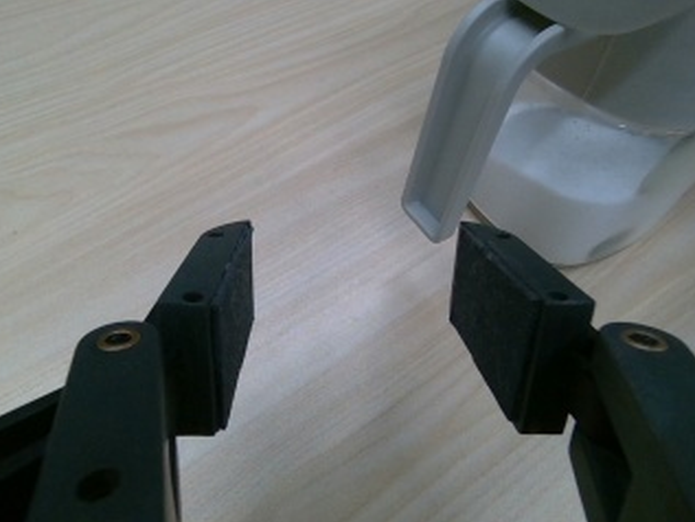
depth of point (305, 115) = 23.5 cm
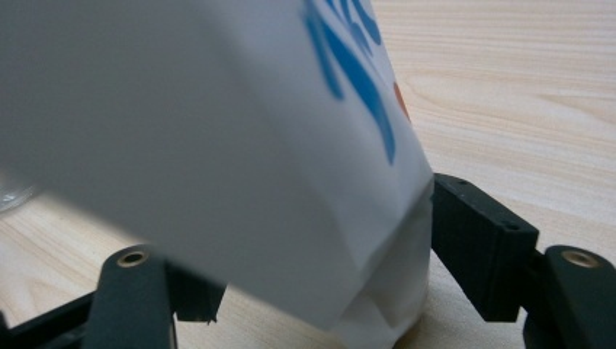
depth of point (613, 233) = 11.6 cm
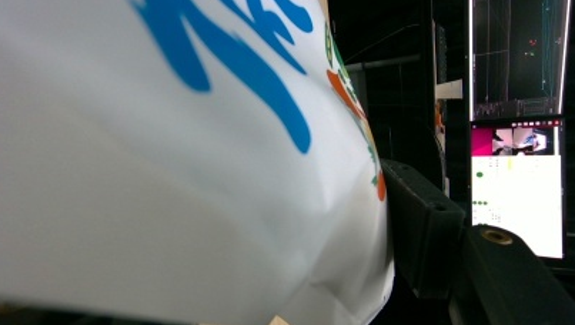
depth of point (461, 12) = 135.0 cm
